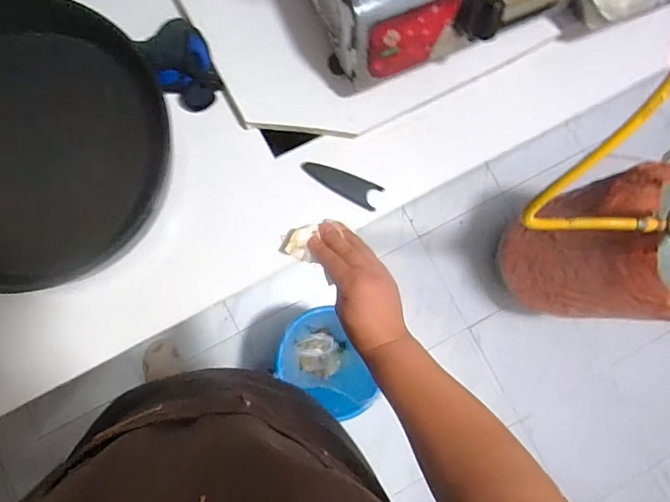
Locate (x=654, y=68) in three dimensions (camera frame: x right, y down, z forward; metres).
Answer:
(0.416, -0.242, 0.715)

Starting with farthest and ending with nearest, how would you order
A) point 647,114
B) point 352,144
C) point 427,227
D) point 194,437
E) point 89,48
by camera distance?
point 427,227 > point 647,114 > point 352,144 > point 89,48 > point 194,437

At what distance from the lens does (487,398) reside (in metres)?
1.479

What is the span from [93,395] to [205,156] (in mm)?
938

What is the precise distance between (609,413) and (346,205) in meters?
1.383

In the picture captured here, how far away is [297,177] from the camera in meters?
0.567

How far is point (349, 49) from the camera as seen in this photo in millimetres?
515

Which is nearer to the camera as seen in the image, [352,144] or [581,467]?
[352,144]

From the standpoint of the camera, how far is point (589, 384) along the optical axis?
1.580 meters

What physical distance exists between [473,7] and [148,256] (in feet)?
1.459

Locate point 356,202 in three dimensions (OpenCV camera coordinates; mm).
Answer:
(20, -57, 573)

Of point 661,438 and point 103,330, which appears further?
point 661,438

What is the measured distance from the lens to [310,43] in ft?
1.867

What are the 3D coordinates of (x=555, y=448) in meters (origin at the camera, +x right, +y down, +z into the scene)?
(0.690, 0.641, 1.636)

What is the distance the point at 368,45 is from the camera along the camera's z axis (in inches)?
19.97

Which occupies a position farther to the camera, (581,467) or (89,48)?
(581,467)

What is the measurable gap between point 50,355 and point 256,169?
319mm

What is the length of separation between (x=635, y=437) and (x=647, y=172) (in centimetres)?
90.6

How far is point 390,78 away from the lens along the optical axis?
561 millimetres

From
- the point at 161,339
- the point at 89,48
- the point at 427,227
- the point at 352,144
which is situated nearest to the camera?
the point at 89,48

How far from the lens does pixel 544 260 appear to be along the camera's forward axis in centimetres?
123.3

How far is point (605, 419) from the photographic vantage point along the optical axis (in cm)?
156.8

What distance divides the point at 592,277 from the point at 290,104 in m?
0.840
